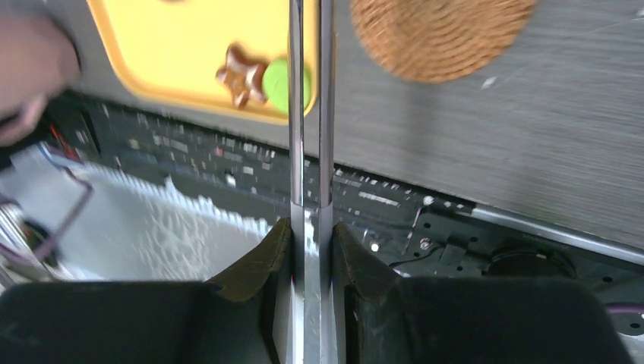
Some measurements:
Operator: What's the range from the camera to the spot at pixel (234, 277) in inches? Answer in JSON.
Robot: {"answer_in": 3.2}
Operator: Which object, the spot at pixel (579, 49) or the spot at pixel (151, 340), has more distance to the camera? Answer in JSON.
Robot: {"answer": "spot at pixel (579, 49)"}
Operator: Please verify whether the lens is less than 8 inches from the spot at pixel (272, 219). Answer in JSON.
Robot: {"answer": false}
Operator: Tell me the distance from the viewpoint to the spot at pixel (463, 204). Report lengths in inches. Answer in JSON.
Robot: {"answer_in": 10.9}
